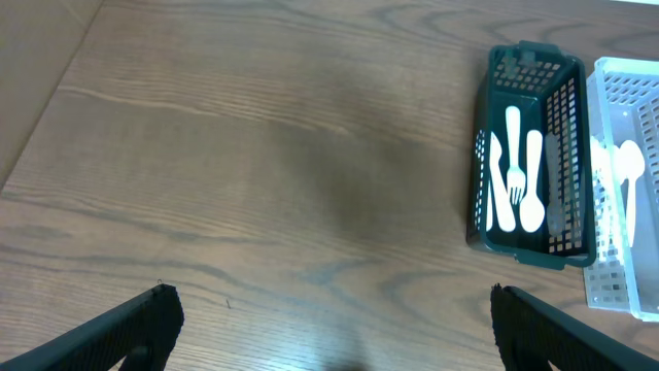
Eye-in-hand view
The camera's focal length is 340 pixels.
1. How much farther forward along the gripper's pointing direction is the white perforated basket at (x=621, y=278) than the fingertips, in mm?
Approx. 222 millimeters
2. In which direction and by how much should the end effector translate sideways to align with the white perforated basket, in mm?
331 millimeters to the right
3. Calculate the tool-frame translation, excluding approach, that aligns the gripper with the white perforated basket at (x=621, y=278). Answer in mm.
331 millimeters to the right / 189 millimeters down
